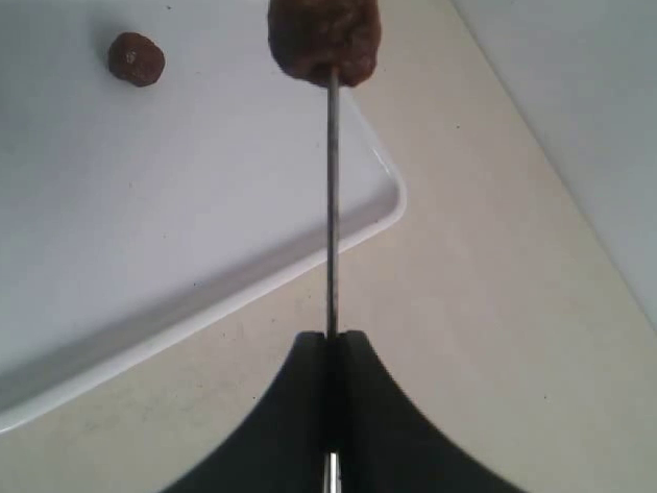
The white tray near (151, 227) appears at a camera distance of 22.7 cm.
Between the point at (302, 483) and the point at (472, 235), the greater distance from the camera belongs to the point at (472, 235).
Of the two, the point at (78, 246) and the point at (650, 322), the farther is the point at (650, 322).
In the comparison between the point at (577, 228) and the point at (105, 420), the closer to the camera is the point at (105, 420).
The point at (102, 277) is at a depth of 20.8 cm.
